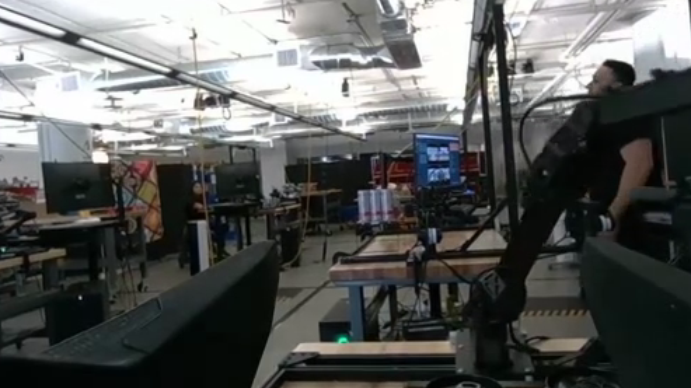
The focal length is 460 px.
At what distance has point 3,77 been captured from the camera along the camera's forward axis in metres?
5.414

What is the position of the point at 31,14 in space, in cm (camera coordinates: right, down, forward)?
(-273.9, -157.8, 419.1)

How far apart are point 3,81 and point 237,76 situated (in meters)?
2.599

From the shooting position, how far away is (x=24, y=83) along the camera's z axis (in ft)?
18.104

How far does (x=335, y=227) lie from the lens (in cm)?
547.6

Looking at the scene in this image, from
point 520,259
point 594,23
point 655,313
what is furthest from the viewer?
point 594,23

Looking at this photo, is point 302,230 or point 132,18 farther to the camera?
point 302,230

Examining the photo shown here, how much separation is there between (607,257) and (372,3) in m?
4.682

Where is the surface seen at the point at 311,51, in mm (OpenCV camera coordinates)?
(-377, -1657, 5279)

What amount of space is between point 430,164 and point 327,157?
293.4 centimetres

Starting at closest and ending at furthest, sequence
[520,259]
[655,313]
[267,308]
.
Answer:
[655,313]
[267,308]
[520,259]

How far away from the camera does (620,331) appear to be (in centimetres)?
8.6

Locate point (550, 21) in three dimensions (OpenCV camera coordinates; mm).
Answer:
(2085, -1757, 4389)

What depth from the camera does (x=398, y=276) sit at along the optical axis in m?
1.702

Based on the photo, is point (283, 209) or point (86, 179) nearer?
point (86, 179)

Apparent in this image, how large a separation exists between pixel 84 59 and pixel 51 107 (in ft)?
2.368

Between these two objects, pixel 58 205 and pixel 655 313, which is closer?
pixel 655 313

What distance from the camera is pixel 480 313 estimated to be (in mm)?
733

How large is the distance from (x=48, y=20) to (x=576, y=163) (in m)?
5.025

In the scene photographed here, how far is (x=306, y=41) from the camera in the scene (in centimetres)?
525.6

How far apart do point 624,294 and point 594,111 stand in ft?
1.686

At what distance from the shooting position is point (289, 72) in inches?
218.75

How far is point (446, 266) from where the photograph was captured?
5.373 ft
